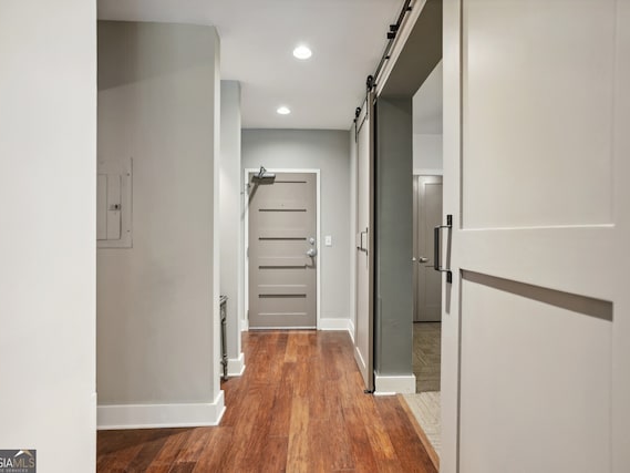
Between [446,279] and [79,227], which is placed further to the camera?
[446,279]

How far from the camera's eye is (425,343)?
4144 mm

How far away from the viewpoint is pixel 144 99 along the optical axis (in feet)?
7.75

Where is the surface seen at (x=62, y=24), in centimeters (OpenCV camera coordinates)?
(-63, -53, 95)

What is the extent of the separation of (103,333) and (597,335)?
2.49 m

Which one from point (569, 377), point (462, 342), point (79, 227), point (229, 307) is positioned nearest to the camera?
point (569, 377)

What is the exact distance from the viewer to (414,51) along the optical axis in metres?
2.12

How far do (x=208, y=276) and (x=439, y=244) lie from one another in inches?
57.9

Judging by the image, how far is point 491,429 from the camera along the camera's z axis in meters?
1.07

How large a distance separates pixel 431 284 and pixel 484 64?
4.42 meters

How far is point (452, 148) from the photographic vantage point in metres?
1.37

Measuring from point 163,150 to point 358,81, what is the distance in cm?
173

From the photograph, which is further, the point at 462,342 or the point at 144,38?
the point at 144,38

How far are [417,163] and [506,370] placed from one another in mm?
4410

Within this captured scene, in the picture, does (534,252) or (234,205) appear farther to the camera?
(234,205)

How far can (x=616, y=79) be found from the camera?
24.8 inches

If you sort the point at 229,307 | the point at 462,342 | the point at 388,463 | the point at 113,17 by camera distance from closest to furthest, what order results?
the point at 462,342 → the point at 388,463 → the point at 113,17 → the point at 229,307

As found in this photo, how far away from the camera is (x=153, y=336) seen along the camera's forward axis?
2353 mm

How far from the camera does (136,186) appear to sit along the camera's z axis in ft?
7.76

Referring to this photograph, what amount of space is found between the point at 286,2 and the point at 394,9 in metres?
0.61

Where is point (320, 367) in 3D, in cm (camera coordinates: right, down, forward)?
(5, 117, 340)

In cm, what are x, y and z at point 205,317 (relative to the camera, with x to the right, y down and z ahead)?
(-68, 51, 238)

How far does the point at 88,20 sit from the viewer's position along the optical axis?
106 cm
